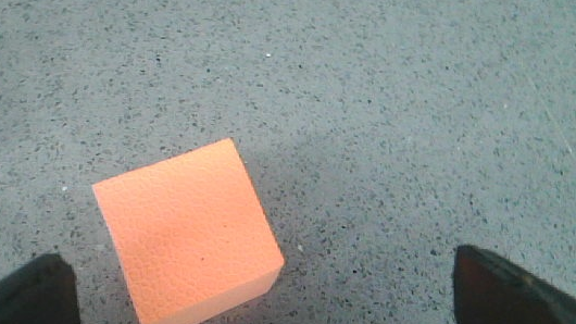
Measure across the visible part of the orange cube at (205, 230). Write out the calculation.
True size ≈ 5.8 cm
Endpoints: (120, 265), (261, 209)
Apparent size = √((261 − 120)² + (265 − 209)²) = 152 px
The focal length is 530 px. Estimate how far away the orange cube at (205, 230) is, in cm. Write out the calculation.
Distance from the camera = focal length × true size ÷ apparent size = 530 × 5.8 ÷ 152 = 20.2 cm
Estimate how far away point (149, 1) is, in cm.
32.4
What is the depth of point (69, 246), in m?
0.259
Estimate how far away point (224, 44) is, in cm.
31.9
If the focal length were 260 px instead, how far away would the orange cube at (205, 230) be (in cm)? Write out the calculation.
Distance from the camera = focal length × true size ÷ apparent size = 260 × 5.8 ÷ 152 = 9.9 cm
